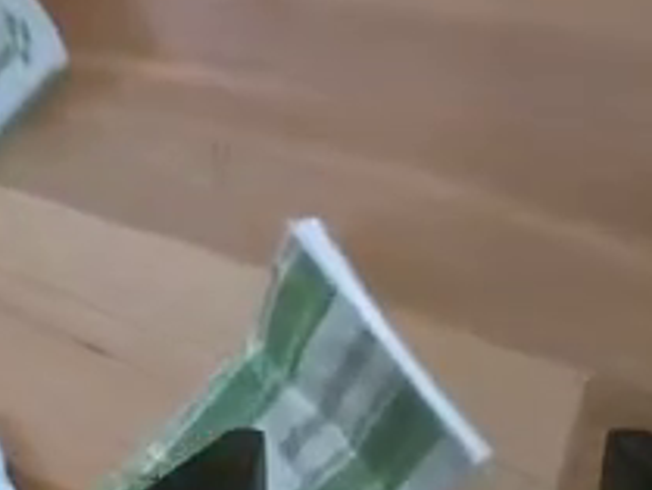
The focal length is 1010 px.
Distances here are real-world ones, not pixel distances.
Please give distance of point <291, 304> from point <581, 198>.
3.9 centimeters

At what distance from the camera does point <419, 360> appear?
12.1 centimeters

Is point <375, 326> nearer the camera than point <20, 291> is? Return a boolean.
true

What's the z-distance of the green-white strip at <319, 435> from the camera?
12.8 centimeters

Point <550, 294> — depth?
11.2 centimeters

